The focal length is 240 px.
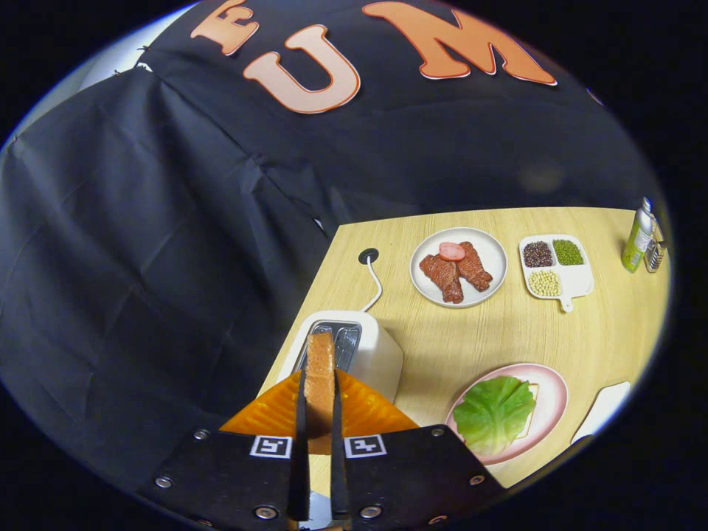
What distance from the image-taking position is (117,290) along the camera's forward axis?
0.429 metres

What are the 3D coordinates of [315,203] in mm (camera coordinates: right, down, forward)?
(-147, -284, 921)

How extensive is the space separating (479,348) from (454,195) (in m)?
0.515

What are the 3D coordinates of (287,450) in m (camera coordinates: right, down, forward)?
(-0.018, 0.068, 0.053)

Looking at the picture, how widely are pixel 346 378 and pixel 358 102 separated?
26.59 inches

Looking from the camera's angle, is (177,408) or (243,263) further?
(243,263)

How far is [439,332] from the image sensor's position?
401mm

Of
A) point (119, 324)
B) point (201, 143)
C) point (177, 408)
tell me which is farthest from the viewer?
point (201, 143)

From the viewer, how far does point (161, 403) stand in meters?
0.438

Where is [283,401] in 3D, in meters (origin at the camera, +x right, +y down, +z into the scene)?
(-0.032, 0.076, 0.096)

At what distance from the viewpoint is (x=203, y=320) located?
666 mm

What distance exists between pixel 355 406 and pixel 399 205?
806mm

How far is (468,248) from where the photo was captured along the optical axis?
0.477 metres

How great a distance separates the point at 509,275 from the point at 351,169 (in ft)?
1.975

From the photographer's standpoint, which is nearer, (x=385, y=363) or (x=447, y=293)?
(x=385, y=363)

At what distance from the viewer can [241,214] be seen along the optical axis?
82.7cm

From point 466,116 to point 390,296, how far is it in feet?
1.724

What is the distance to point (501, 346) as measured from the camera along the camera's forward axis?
328mm

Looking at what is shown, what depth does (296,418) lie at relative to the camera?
0.082 metres

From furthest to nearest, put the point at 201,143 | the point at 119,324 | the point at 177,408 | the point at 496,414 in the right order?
the point at 201,143
the point at 177,408
the point at 119,324
the point at 496,414

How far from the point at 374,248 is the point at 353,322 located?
367 mm

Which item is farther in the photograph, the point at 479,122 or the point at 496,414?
the point at 479,122

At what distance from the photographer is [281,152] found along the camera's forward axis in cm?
75.1
